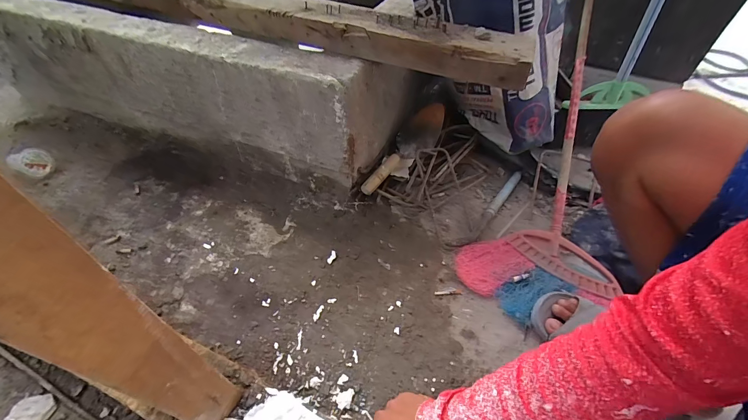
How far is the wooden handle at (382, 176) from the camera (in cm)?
74.6
